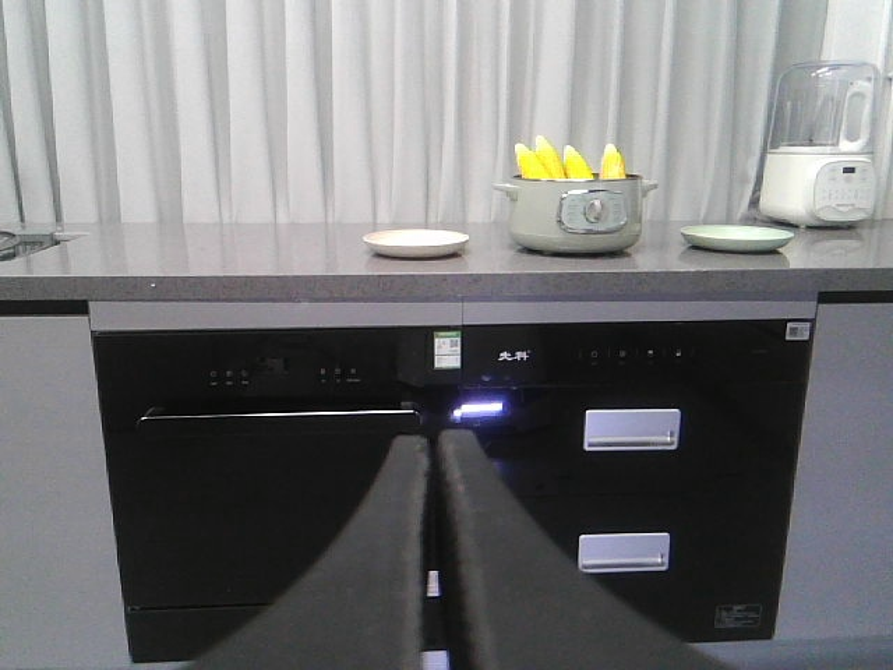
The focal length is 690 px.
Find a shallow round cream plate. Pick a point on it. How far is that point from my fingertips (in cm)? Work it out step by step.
Where the fingertips would meet: at (434, 477), depth ≈ 12.0 cm
Shallow round cream plate: at (415, 242), depth ≈ 130.0 cm
Forward = object depth − fingertip depth = 130.0 − 12.0 = 118.0 cm
Right of the fingertips ≈ -3.4 cm
Down from the fingertips ≈ -14.7 cm
Total distance = √(forward² + right² + down²) = √(118.0² + (-3.4)² + (-14.7)²) = 119.0 cm
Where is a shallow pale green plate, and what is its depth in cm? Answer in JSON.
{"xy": [736, 239], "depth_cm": 124.2}
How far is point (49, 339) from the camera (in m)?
1.058
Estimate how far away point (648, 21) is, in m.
1.630
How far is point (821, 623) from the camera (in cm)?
131.5
